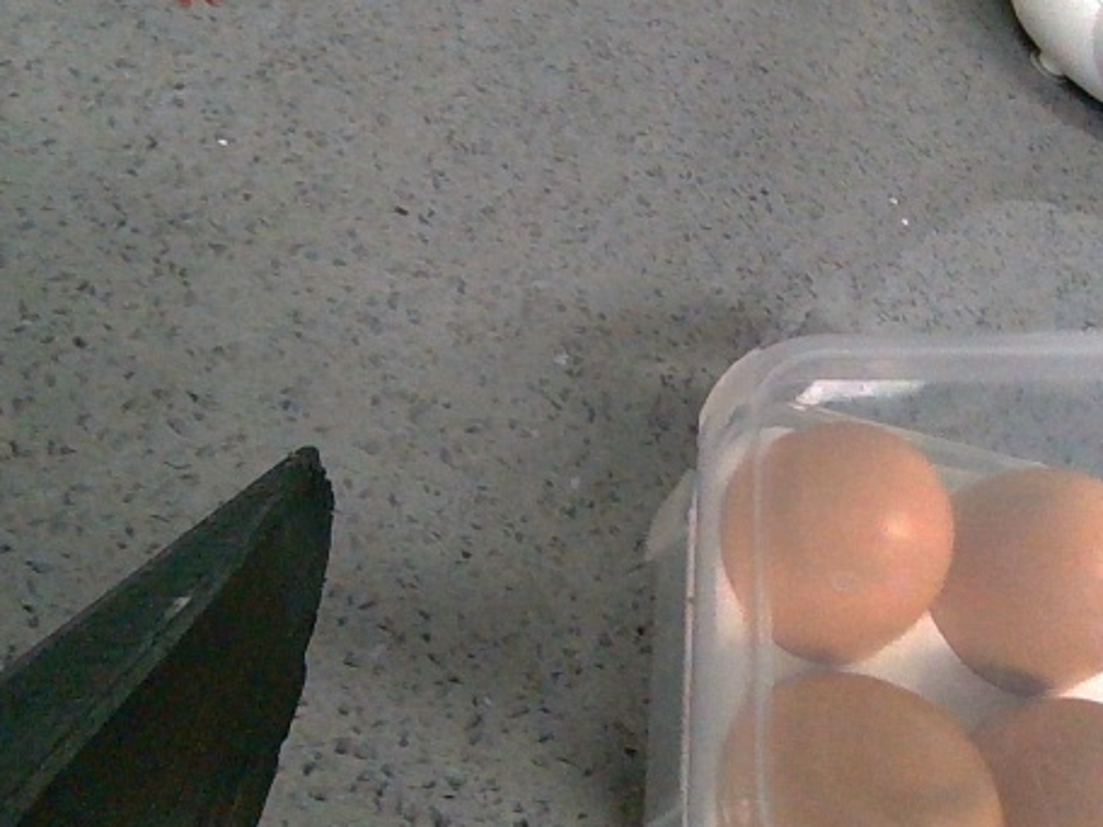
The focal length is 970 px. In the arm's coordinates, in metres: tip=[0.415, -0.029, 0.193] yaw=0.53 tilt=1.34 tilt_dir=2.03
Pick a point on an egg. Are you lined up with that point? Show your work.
Egg: at (835, 516)
Going straight down, the gripper lands at: (488, 802)
Offset right in the picture ≈ 0.042 m
Offset up in the picture ≈ 0.031 m
Picture right, in the arm's axes = (cos(yaw), sin(yaw)) = (cos(0.53), sin(0.53)) = (0.863, 0.506)
Picture up, in the arm's axes = (-sin(yaw), cos(yaw)) = (-0.506, 0.863)
Move = offset right × picture right + offset up × picture up = 0.042 × (0.863, 0.506) + 0.031 × (-0.506, 0.863) = (0.021, 0.048) m
Target = tip + move = (0.415, -0.029) + (0.021, 0.048) = (0.436, 0.019) m
Distance to move = √(0.021² + 0.048²) = 0.052 m
Lined up (within 0.02 m)? 0.052 ≥ 0.02, so no
